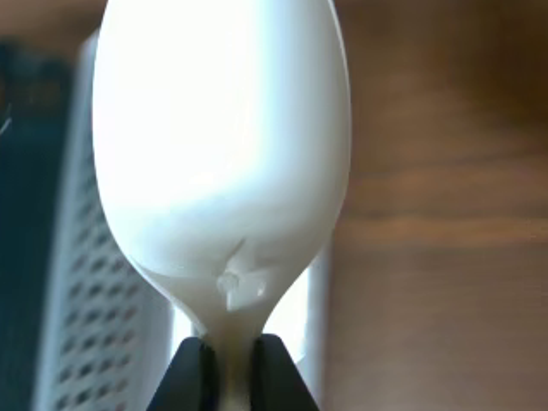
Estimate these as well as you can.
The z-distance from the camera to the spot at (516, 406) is 29 cm.
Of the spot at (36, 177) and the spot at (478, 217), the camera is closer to the spot at (478, 217).
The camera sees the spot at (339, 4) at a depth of 34 cm.
